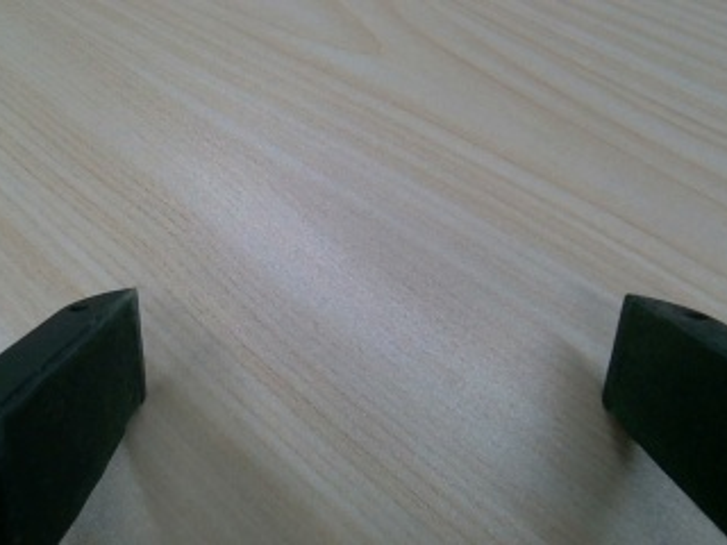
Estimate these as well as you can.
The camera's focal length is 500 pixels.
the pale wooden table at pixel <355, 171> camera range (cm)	12
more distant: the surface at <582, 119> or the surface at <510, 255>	surface at <582, 119>
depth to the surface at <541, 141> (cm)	13
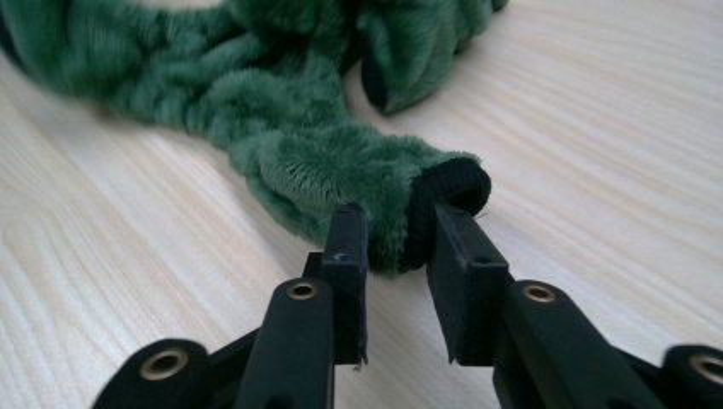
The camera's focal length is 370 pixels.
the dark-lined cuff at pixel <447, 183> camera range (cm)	10
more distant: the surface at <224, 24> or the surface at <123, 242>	surface at <224, 24>
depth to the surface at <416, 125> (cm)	18
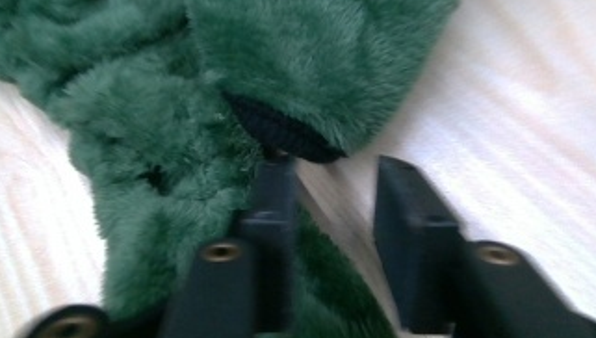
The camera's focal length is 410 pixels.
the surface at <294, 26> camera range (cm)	10
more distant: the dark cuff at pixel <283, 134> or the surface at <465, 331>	dark cuff at pixel <283, 134>
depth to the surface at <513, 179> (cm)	12
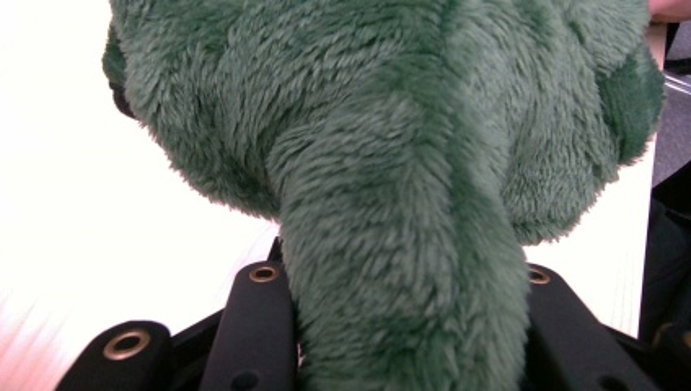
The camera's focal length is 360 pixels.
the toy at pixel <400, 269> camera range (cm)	6
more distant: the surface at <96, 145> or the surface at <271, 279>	surface at <96, 145>
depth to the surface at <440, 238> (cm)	6
